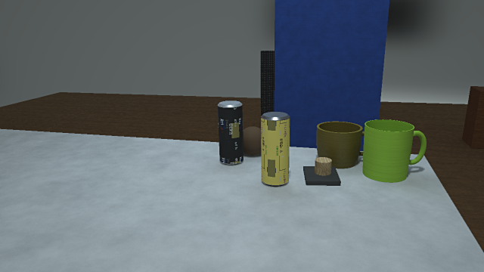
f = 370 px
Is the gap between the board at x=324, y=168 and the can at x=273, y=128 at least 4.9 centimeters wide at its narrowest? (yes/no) no
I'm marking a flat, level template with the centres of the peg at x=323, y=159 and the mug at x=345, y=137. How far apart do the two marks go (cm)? 9.4 centimeters
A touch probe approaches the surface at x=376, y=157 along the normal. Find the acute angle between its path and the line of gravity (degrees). 88 degrees
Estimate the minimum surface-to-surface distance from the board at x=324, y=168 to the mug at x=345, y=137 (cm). 1.1 centimeters
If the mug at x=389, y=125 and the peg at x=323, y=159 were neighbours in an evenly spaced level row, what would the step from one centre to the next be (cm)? 12.5 centimeters
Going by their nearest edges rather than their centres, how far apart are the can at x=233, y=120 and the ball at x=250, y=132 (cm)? 0.7 centimeters
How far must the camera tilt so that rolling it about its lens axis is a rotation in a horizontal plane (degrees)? 73 degrees
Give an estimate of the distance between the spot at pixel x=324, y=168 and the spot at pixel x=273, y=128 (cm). 13.8 centimeters
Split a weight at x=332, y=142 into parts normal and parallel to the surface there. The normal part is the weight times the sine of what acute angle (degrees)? 1 degree
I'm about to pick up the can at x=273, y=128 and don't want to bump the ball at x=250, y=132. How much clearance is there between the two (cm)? 10.5 centimeters
